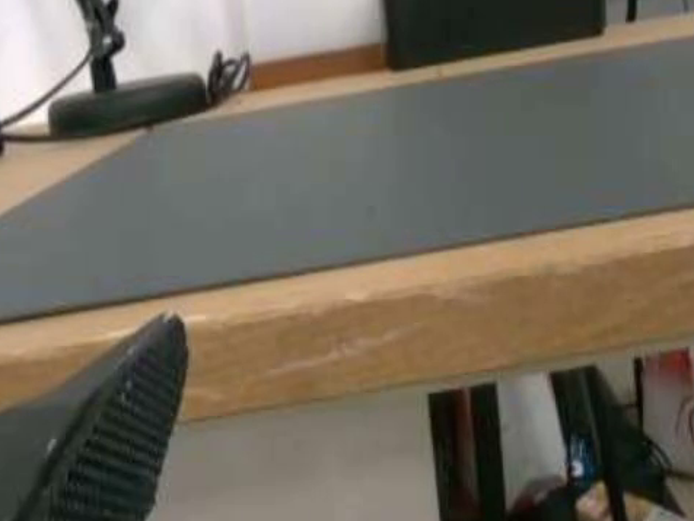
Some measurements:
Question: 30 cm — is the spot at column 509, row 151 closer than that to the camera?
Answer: No.

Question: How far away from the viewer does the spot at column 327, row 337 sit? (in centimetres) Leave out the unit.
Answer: 24.6

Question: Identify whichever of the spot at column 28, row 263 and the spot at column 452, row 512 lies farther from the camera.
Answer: spot at column 452, row 512

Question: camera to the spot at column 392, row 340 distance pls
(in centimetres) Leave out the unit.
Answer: 24.5

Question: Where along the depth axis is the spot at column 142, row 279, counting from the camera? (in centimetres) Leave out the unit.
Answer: 29.3

